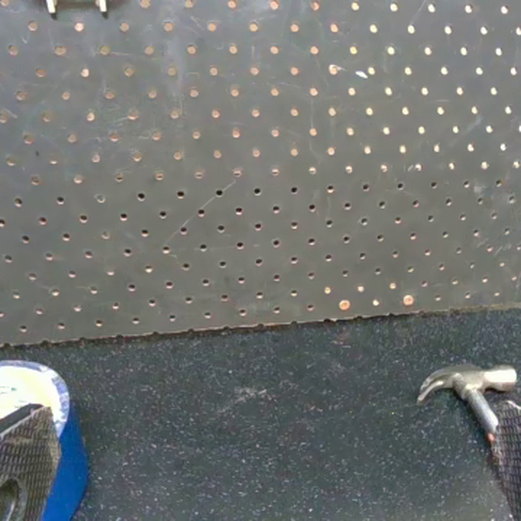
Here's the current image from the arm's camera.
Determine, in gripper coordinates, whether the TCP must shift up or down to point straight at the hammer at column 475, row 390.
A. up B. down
B.
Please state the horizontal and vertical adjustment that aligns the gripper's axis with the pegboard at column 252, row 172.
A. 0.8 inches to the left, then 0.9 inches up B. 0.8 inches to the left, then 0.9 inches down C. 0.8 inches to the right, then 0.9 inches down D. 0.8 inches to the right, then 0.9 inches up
B.
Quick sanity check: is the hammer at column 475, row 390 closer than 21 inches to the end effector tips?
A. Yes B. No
A.
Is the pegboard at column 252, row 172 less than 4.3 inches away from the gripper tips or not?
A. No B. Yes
A.
